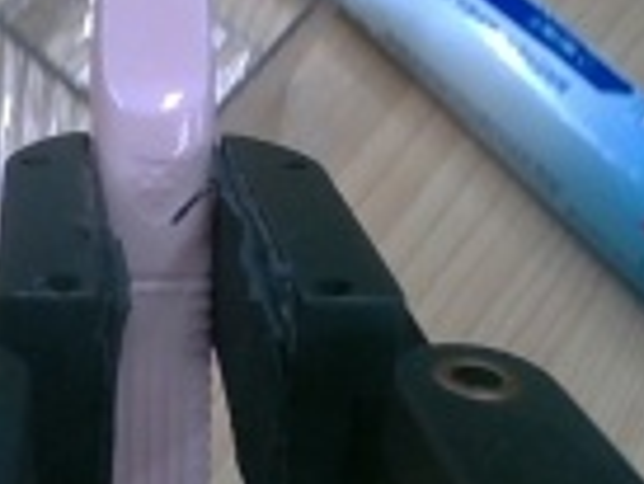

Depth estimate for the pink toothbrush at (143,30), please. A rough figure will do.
10 cm.
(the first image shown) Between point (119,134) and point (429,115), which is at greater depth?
Point (429,115).
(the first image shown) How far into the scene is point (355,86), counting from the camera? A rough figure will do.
31 cm.
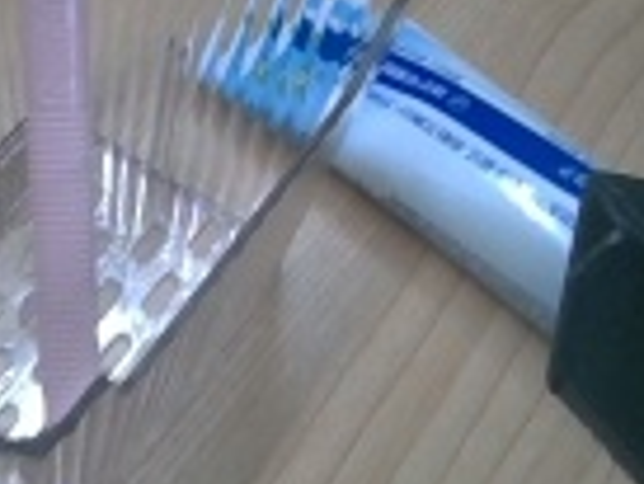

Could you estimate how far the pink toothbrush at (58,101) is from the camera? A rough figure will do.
18 cm.
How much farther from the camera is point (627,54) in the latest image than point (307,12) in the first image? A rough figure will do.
11 cm.
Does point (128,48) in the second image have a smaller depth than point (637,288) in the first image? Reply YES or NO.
YES.
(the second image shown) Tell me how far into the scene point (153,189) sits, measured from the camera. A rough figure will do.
26 cm.
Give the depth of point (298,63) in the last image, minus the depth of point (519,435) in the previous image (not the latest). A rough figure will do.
13 cm.
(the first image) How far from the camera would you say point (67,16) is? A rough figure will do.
28 cm.
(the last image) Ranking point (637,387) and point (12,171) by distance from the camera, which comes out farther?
Point (12,171).
